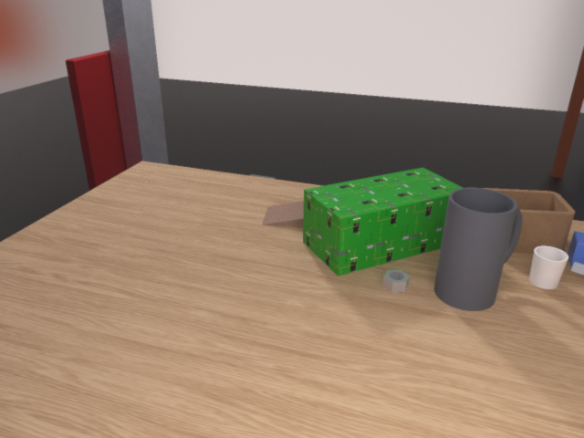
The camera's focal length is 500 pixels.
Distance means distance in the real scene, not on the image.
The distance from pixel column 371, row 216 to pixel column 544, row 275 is 8.0 inches.
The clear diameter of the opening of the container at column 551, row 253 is 1.2 inches.
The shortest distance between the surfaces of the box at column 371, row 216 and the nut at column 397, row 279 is 1.2 inches.
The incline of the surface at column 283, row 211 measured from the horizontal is 13°.
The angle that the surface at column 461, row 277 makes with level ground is 90°.
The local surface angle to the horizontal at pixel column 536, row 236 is 90°.
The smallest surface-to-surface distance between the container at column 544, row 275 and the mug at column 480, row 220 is 0.9 inches.
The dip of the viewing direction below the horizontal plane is 27°.
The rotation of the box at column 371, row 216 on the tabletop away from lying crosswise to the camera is 26°.
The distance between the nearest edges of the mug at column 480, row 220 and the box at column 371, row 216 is 2.2 inches.
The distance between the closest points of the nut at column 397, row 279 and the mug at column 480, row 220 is 1.1 inches.
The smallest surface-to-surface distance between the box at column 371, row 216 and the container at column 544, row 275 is 3.7 inches.
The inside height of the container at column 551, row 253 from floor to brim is 1.3 inches.
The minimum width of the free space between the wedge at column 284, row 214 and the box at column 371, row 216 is 1.3 inches.
